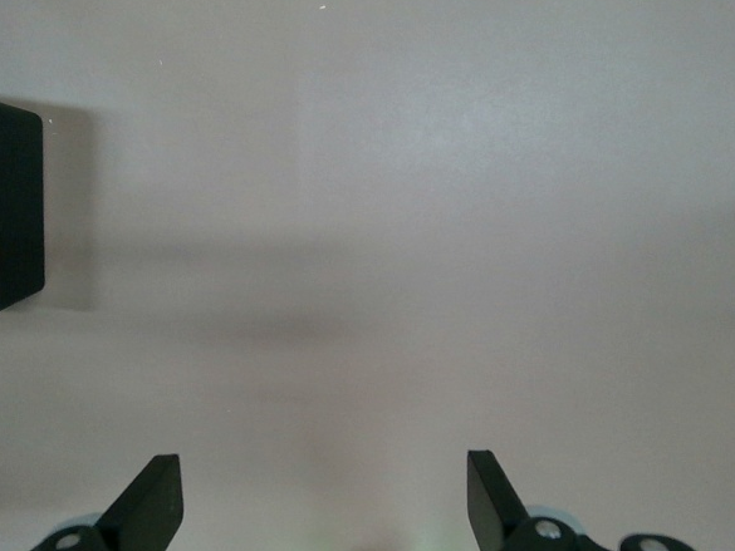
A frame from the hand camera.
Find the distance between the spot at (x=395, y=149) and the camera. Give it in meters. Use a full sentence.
The spot at (x=395, y=149) appears at a camera distance of 0.576 meters.
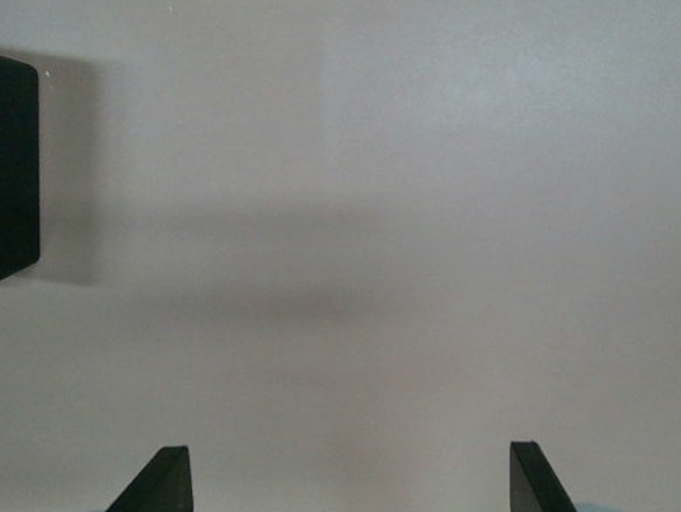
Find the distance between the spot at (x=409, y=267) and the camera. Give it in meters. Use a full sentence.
The spot at (x=409, y=267) appears at a camera distance of 0.607 meters.
